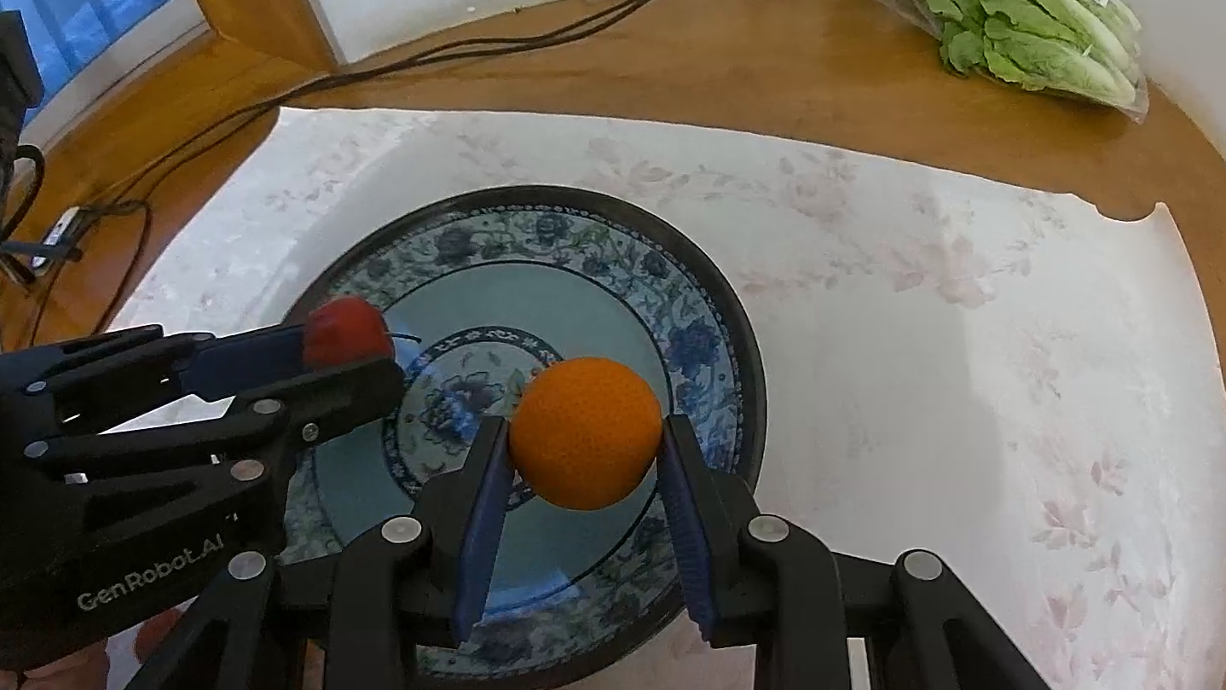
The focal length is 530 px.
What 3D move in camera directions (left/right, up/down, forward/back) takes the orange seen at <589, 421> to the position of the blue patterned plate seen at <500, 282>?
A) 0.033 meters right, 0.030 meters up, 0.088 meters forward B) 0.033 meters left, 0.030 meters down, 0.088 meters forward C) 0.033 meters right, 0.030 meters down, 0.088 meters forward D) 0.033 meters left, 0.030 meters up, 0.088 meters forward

D

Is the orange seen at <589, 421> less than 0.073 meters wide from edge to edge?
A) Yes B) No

A

